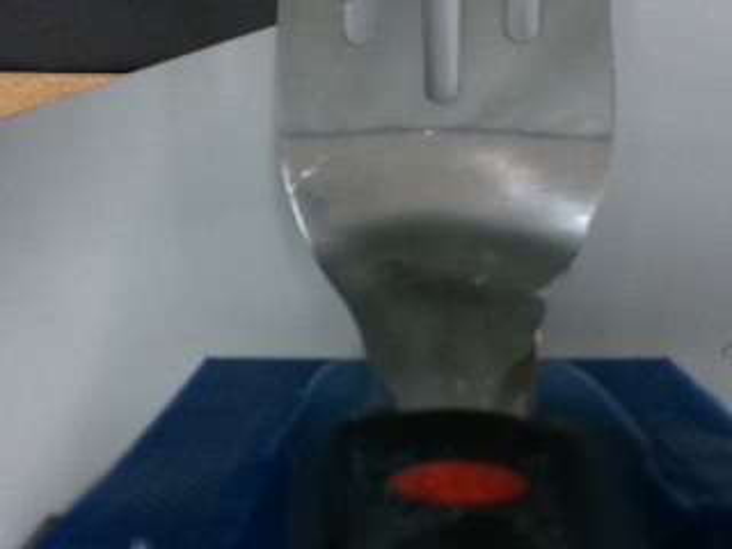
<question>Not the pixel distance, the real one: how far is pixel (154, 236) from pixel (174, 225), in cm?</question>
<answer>0.4 cm</answer>
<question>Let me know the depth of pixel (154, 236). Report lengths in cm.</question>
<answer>11.7 cm</answer>
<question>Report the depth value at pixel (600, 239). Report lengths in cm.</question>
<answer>10.4 cm</answer>
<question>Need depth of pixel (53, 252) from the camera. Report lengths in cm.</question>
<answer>11.9 cm</answer>
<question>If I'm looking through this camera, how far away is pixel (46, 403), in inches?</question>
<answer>4.3 in</answer>
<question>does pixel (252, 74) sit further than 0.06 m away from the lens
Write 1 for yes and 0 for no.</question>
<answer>1</answer>
